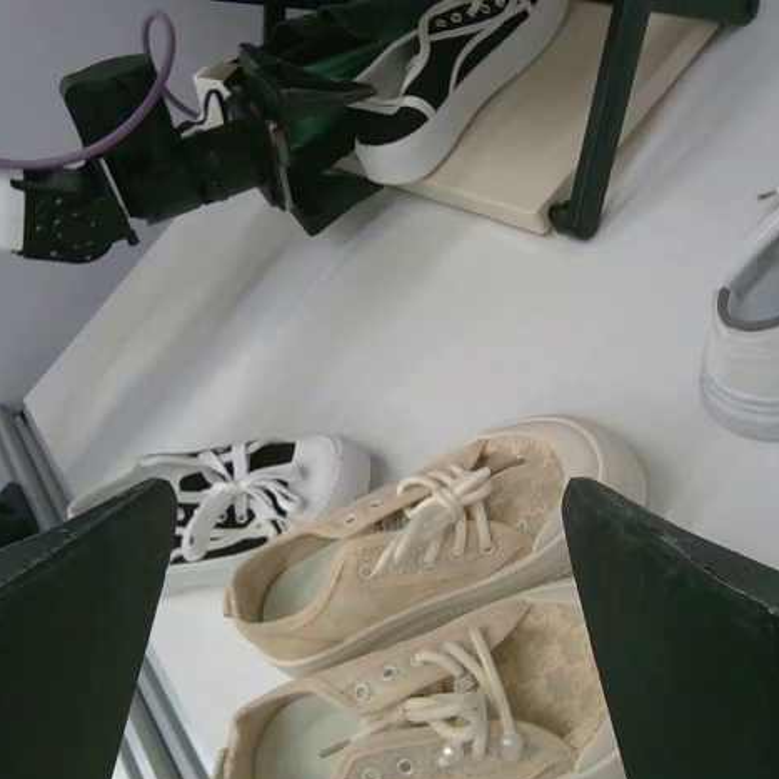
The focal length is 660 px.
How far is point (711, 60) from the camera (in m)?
0.50
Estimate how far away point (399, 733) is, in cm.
28.9
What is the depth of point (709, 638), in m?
0.09
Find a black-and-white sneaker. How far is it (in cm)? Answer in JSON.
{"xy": [437, 75], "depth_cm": 55.0}
